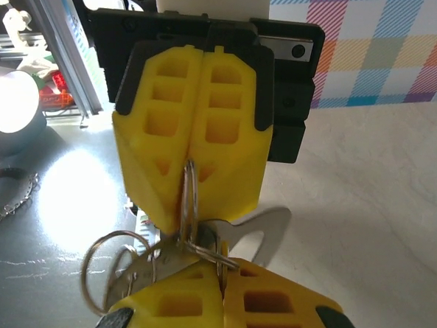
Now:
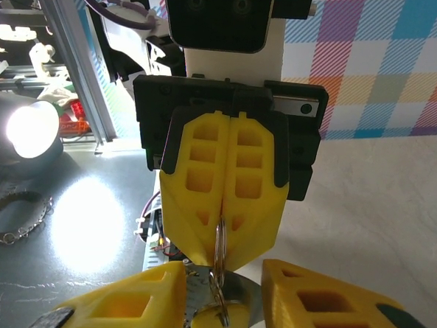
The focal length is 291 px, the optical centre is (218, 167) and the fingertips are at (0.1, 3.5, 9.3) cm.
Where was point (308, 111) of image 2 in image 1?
[300, 54]
